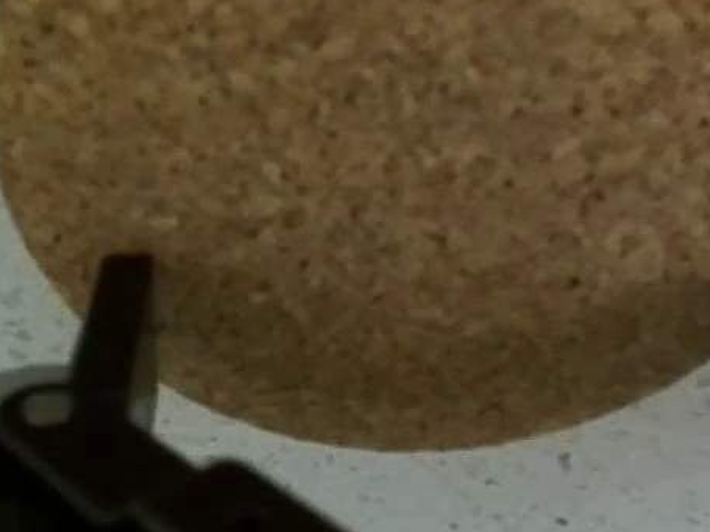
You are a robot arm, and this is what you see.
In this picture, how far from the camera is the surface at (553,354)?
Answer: About 0.168 meters
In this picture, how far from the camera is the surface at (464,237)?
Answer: About 0.153 meters
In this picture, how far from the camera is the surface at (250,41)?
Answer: About 0.133 meters
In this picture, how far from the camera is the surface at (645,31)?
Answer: About 0.134 meters
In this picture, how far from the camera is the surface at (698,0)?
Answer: About 0.131 meters
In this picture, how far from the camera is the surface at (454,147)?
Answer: About 0.144 meters
